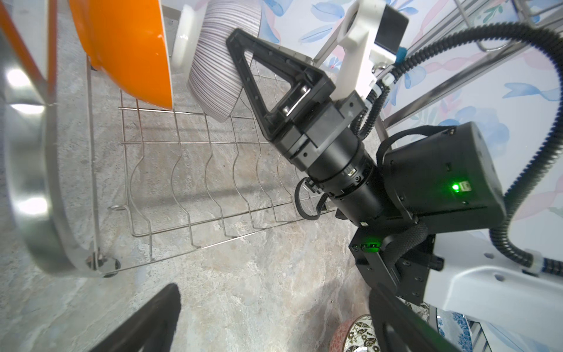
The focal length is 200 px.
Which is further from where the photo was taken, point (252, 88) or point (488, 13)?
point (488, 13)

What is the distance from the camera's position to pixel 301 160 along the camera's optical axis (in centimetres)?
14.6

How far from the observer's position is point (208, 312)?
0.23m

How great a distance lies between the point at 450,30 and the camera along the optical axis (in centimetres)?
53.0

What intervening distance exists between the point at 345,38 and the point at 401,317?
19.1 cm

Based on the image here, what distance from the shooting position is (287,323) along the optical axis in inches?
10.51

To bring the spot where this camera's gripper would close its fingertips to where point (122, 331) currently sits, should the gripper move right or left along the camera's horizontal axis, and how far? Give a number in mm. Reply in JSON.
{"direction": "left", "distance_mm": 48}

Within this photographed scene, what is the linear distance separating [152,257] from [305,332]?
22.2 cm

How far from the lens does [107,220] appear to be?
8.04 inches

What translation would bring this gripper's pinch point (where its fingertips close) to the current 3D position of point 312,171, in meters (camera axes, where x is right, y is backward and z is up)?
(0.034, -0.089, 0.059)

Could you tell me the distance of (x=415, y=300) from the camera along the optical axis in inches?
7.32

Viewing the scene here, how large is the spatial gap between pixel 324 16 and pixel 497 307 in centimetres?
53.0

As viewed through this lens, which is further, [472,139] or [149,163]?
[149,163]

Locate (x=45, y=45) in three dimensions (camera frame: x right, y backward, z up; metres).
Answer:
(-0.114, -0.097, 0.062)

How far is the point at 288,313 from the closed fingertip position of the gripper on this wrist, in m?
0.22

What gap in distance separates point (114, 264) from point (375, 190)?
260 millimetres

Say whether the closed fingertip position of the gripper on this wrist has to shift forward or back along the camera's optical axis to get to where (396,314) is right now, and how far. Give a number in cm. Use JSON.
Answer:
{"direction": "back", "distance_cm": 1.8}

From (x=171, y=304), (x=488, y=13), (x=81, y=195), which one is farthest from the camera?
(x=488, y=13)

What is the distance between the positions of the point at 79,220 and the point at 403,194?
300 mm

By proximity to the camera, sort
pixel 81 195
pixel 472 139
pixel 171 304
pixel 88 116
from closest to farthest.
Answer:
pixel 171 304 → pixel 472 139 → pixel 81 195 → pixel 88 116

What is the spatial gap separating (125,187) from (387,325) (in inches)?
10.29

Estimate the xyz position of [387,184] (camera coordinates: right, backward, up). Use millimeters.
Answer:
(93, -167, -3)

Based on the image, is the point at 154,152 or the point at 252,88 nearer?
the point at 252,88

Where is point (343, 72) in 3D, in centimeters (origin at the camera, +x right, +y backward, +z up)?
(6.1, -18.1, 9.2)

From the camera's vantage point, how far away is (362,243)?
0.20 meters

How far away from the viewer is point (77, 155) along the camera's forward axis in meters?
0.21

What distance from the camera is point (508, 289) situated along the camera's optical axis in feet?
0.48
